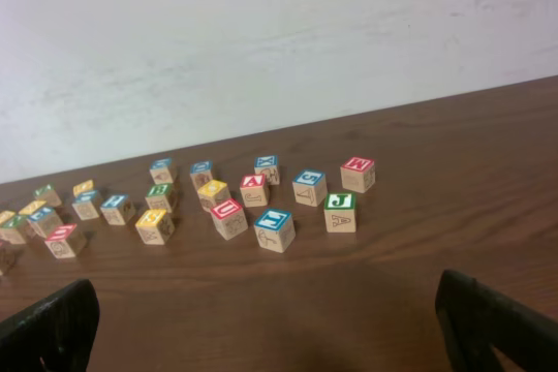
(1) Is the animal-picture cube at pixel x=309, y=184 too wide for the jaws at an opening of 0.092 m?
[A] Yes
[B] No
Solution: B
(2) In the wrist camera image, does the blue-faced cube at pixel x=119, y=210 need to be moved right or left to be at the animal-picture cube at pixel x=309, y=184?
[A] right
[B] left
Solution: A
